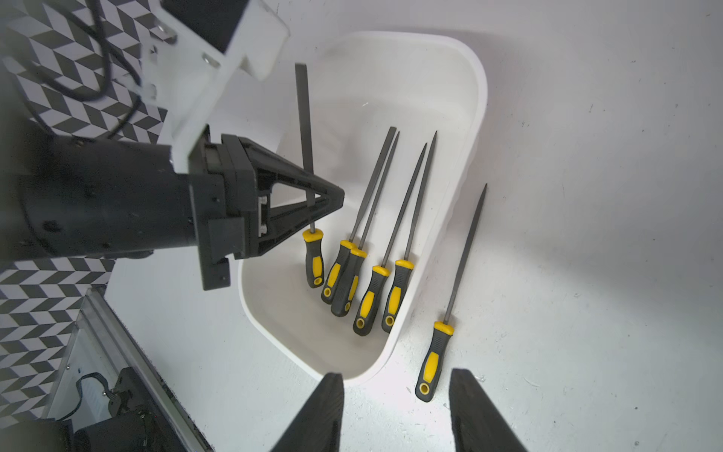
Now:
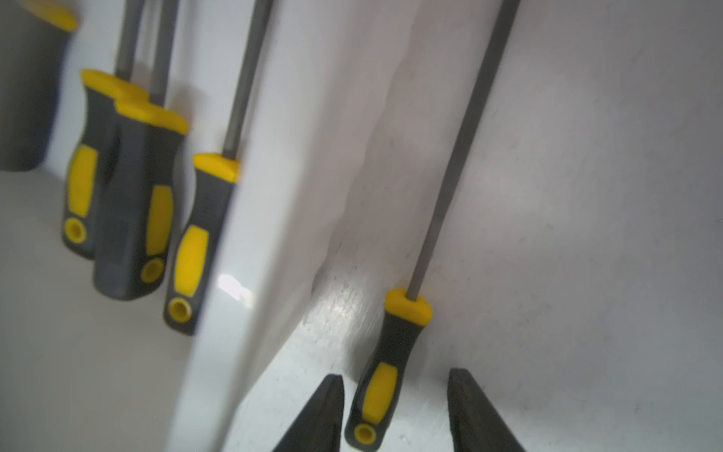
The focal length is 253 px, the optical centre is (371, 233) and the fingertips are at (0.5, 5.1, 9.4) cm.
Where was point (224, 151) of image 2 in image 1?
[381, 264]
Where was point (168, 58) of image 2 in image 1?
[366, 234]
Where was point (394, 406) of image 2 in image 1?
[438, 374]
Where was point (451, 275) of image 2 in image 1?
[464, 315]
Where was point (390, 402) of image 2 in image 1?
[435, 372]
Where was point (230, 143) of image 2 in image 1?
[384, 262]
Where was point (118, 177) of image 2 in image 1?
[345, 273]
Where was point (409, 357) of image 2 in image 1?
[445, 349]
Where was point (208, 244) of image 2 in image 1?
[374, 298]
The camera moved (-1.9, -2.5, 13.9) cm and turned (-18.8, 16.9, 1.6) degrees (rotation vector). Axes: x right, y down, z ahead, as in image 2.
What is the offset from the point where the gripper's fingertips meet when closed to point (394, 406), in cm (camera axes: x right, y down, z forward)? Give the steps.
Match in image 1: (438, 374)
Lens distortion: small
Corrected for the turn = (438, 374) rotated by (18.8, -16.9, -1.6) degrees = (361, 275)
Shift in y = 275 - 406 = -131 px
Pixels from centre = 275 - 233 = 42 px
Depth = (focal length * move down - pixels from centre * move ahead) / shift = (253 * (-2.5) - 42 * 13.9) / (-131) = (-632.5 - 583.8) / (-131) = -1216.3 / (-131) = 9.3 cm
Right of the camera: about 0.8 cm
Down from the camera: about 5.9 cm
Offset = (right, down, depth) - fingertips = (0.8, 5.9, 9.3) - (0.5, 5.1, 9.4) = (0.3, 0.8, -0.1) cm
Between the fingers? yes
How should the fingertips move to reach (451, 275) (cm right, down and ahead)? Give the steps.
Match in image 1: (464, 315)
Lens distortion: small
Corrected for the turn = (464, 315) rotated by (18.8, -16.9, -1.6) degrees = (384, 225)
Shift in x = 384 - 451 = -67 px
Pixels from centre = 384 - 371 = 13 px
Depth = (focal length * move right - pixels from centre * move ahead) / shift = (253 * (-1.9) - 13 * 13.9) / (-67) = (-480.7 - 180.7) / (-67) = -661.4 / (-67) = 9.9 cm
Right of the camera = (x - centre x) * depth / focal length = (451 - 371) * 9.9 / 253 = 3.1 cm
Down from the camera = (y - centre y) * depth / focal length = (275 - 233) * 9.9 / 253 = 1.6 cm
Offset = (right, down, depth) - fingertips = (3.1, 1.6, 9.9) - (0.5, 5.1, 9.4) = (2.6, -3.5, 0.5) cm
Between the fingers? no
